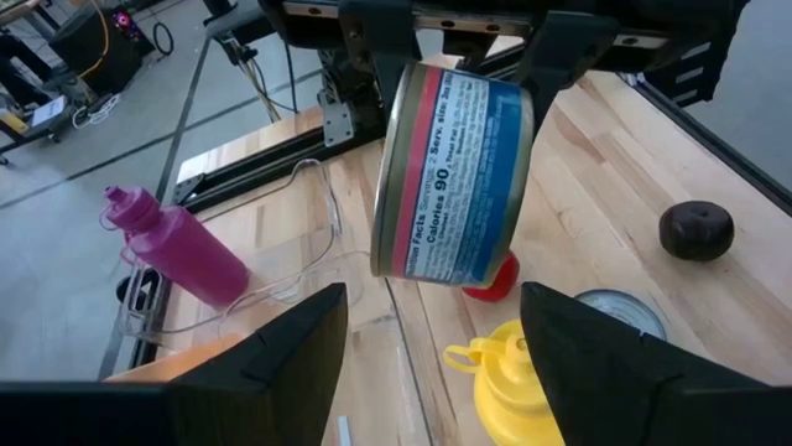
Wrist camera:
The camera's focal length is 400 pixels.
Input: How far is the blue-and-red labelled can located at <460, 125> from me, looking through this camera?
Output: About 0.125 m
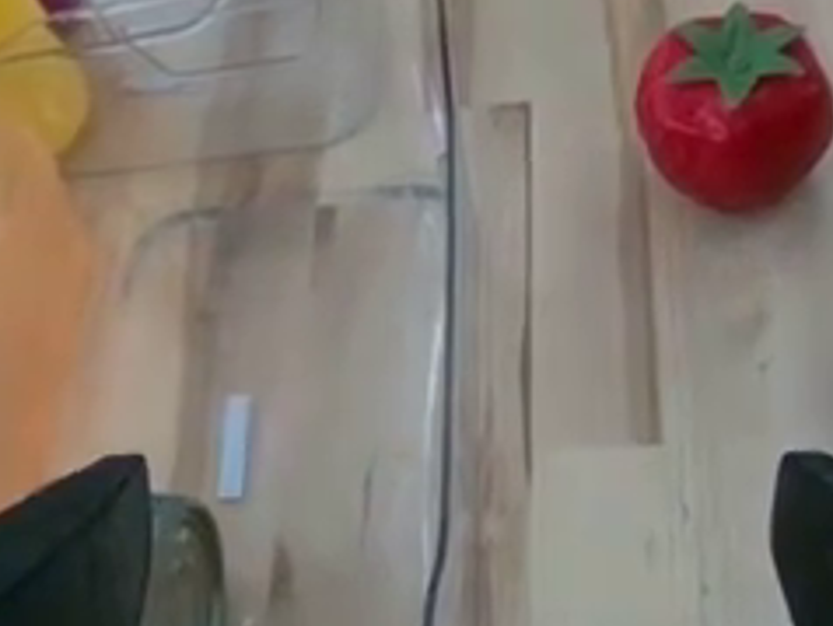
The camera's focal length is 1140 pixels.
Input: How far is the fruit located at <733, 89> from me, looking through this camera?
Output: About 0.368 m
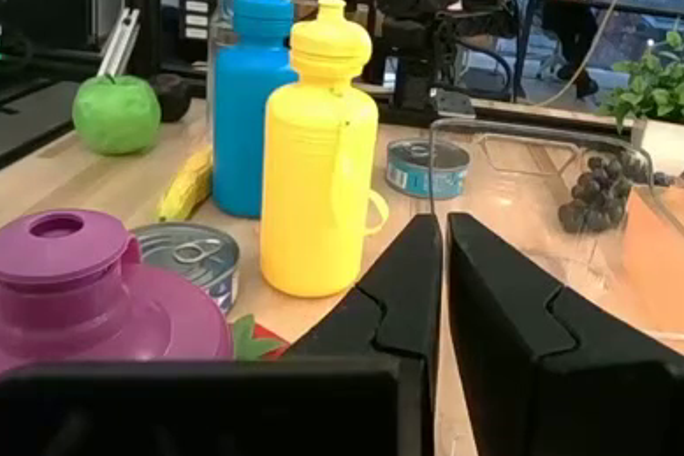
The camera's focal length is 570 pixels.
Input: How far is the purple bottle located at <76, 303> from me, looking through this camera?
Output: About 0.097 m
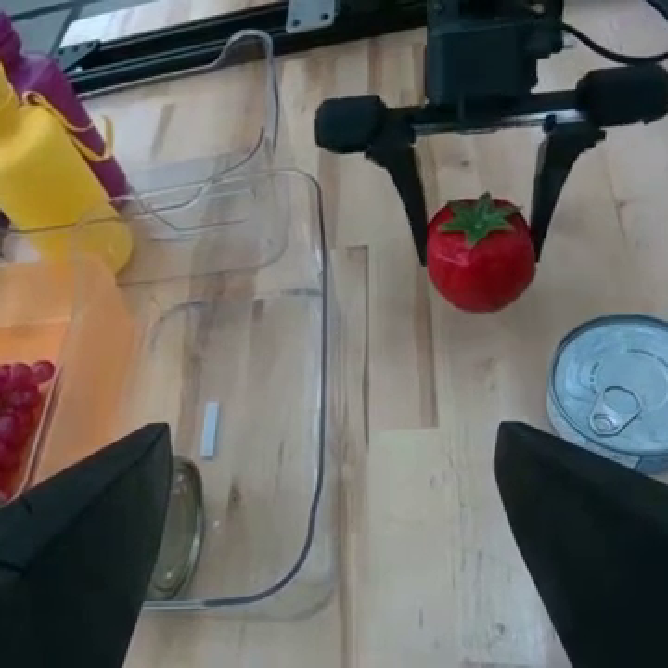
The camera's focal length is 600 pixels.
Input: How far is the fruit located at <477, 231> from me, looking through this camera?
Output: About 0.342 m
